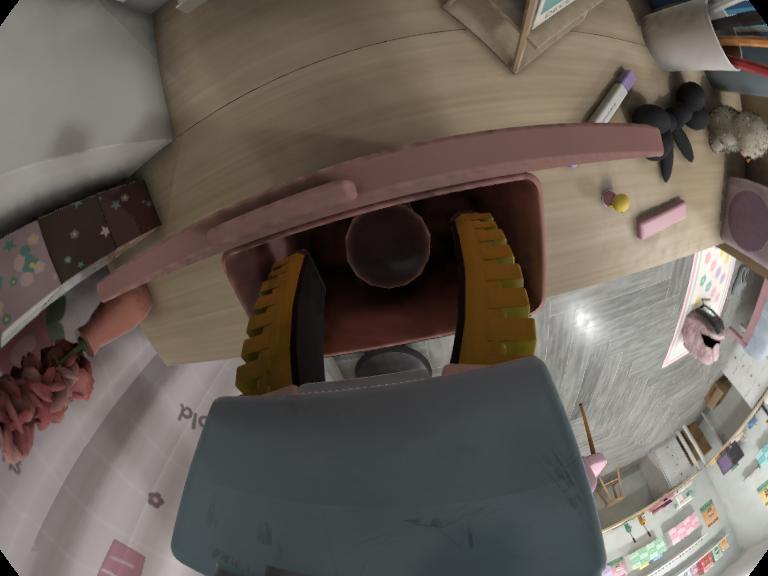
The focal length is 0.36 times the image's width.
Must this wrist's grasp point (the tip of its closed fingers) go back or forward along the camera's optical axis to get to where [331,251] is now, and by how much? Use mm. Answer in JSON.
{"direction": "forward", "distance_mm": 110}

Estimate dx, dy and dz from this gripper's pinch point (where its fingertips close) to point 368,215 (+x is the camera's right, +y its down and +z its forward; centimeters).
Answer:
(-0.8, -2.4, 0.8)

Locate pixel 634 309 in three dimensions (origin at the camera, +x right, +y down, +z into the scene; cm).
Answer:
(137.8, 11.8, 110.3)

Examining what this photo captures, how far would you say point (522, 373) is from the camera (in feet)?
0.148

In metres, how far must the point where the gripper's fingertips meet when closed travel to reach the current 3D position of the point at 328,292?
0.082

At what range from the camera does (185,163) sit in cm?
21.1

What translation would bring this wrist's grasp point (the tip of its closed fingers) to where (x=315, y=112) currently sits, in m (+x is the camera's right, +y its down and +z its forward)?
(-0.056, -0.129, 0.055)

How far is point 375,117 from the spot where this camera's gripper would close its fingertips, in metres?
0.134

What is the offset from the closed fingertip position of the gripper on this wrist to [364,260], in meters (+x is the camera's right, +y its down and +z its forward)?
(-0.010, 0.000, 0.005)

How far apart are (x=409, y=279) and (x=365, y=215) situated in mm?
43

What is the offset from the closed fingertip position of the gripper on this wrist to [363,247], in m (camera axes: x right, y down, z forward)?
(-0.010, -0.006, 0.004)

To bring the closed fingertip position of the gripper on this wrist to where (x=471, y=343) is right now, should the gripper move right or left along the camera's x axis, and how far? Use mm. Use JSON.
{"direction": "right", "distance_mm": 22}

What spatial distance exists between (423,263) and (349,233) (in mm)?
45

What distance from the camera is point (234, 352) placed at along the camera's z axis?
0.322 meters

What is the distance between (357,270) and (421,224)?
4.4cm

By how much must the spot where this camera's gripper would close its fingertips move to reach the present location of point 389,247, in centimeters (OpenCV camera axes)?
(0.3, -0.6, -0.1)

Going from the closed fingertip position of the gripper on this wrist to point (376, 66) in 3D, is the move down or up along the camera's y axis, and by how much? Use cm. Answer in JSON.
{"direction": "up", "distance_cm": 16.2}

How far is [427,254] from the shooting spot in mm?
156

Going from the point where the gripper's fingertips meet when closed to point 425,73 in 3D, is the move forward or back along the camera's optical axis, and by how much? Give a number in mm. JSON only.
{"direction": "forward", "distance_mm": 36}

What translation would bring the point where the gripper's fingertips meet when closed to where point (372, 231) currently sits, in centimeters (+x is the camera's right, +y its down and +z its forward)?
(-0.6, -1.4, 0.2)
